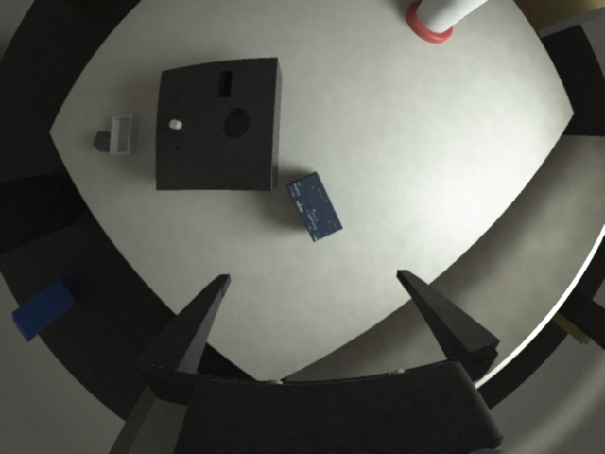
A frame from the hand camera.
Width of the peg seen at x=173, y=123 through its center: 1.1 cm
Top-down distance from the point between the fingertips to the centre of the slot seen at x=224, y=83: 19.9 cm
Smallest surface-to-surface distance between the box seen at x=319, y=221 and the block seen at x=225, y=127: 1.6 cm
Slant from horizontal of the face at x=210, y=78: 0°
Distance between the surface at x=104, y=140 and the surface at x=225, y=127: 25.3 cm
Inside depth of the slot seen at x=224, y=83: 3.5 cm
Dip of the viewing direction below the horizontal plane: 75°
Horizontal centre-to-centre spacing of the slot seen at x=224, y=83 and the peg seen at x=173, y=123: 8.0 cm
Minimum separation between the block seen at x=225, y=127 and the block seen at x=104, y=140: 14.9 cm
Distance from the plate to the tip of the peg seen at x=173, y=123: 1.3 cm
